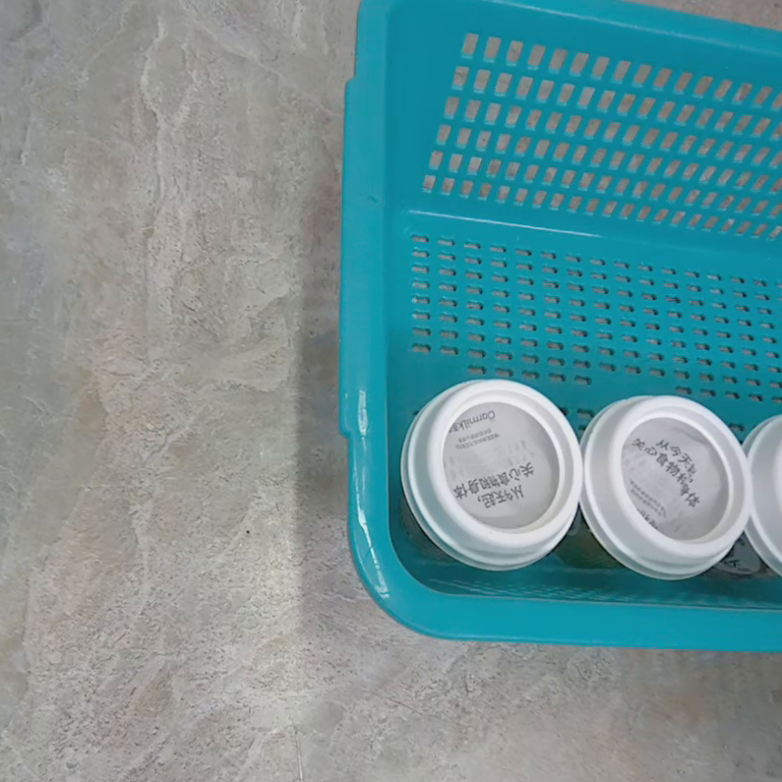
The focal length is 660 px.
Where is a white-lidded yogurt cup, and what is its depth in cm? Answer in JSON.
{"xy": [491, 448], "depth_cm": 26.4}
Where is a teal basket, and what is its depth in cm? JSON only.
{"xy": [759, 222], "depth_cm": 37.6}
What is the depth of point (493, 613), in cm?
21.0
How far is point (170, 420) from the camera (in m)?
0.314
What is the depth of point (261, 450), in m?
0.318
